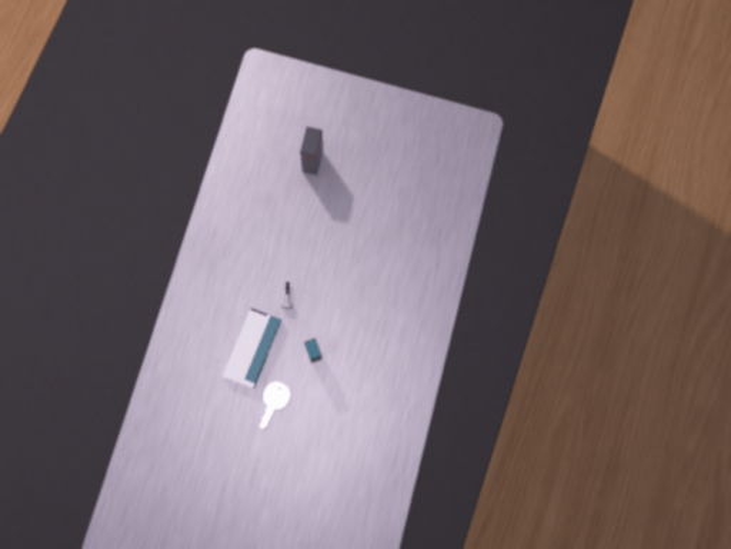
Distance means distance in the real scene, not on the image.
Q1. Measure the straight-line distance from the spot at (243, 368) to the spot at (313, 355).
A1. 7.9 cm.

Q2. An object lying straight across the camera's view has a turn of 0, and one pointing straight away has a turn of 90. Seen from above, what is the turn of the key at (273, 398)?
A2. 65 degrees.

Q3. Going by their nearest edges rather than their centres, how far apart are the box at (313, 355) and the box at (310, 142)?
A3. 17.6 cm.

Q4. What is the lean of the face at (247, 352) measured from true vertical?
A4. 90 degrees.

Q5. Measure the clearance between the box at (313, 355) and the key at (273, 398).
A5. 3.4 cm.

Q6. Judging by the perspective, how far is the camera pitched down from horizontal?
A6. 79 degrees.

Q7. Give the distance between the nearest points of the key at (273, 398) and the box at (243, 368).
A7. 1.1 cm.

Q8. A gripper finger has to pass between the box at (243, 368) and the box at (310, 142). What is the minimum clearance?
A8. 15.4 cm.

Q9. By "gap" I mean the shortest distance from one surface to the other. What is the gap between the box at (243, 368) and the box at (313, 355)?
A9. 3.2 cm.

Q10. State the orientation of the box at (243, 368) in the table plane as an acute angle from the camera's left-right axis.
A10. 69 degrees.

